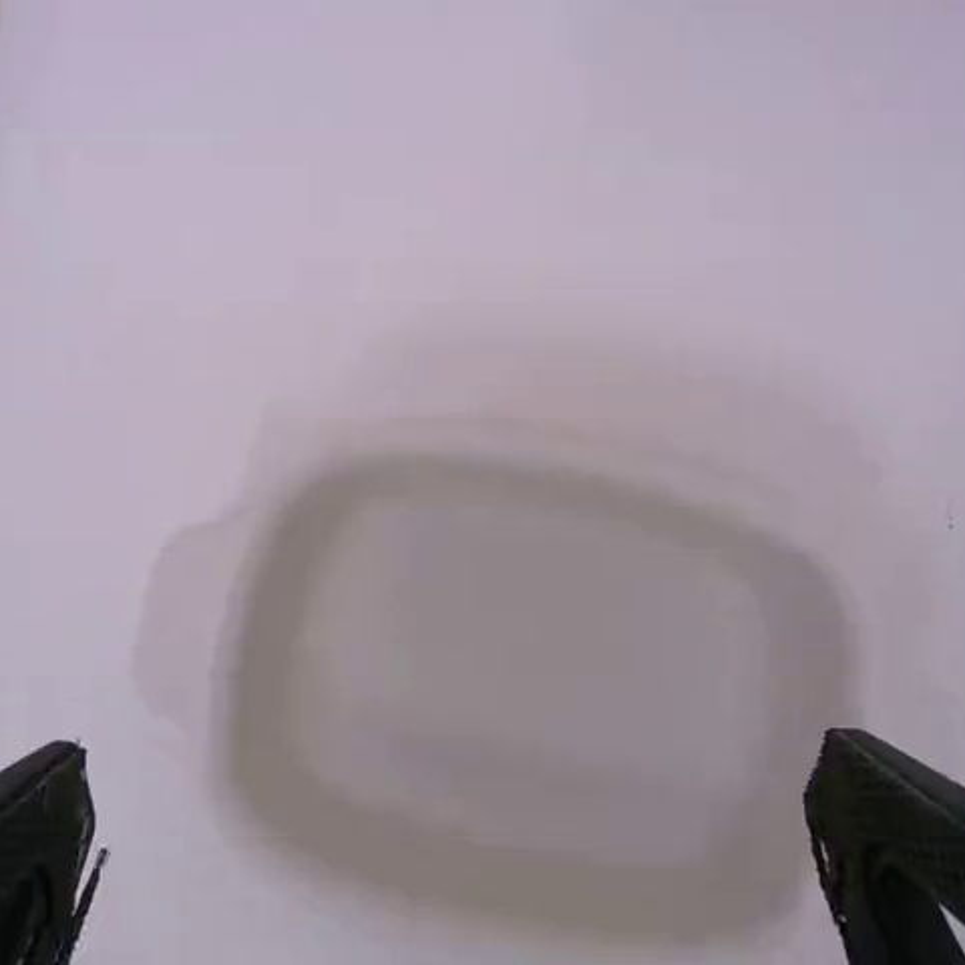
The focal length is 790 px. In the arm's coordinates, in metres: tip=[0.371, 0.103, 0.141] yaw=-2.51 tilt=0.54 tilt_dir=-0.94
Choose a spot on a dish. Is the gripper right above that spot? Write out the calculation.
Dish: at (509, 662)
Where the gripper would land: (458, 640)
Gap right in the picture ≈ 0.018 m
Gap up in the picture ≈ -0.008 m
Picture right, in the arm's axes = (cos(yaw), sin(yaw)) = (cos(-2.51), sin(-2.51)) = (-0.807, -0.590)
Picture up, in the arm's axes = (-sin(yaw), cos(yaw)) = (0.590, -0.807)
Move = gap right * picture right + gap up * picture up = 0.018 * (-0.807, -0.590) + (-0.008) * (0.590, -0.807) = (-0.019, -0.004) m
New position = tip + move = (0.371, 0.103) + (-0.019, -0.004) = (0.352, 0.099) m
Distance to move = sqrt((-0.019)^2 + (-0.004)^2) = 0.019 m
Lined up (within 0.02 m)? 0.019 < 0.02, so yes
